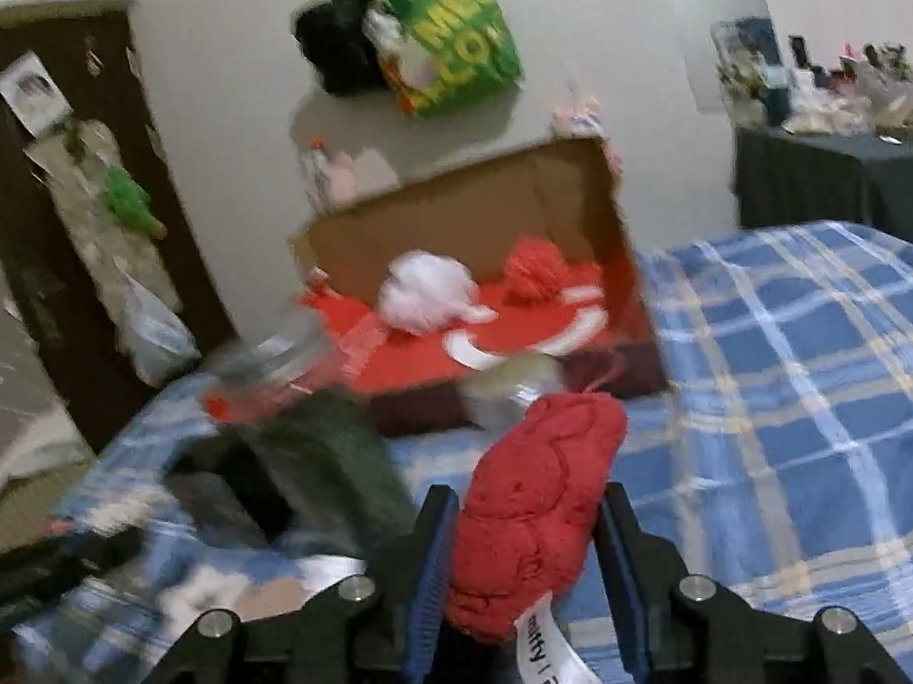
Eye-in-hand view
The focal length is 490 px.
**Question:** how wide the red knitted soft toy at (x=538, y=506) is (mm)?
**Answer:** 31 mm

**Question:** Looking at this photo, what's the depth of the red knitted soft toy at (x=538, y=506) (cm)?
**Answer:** 10.6 cm

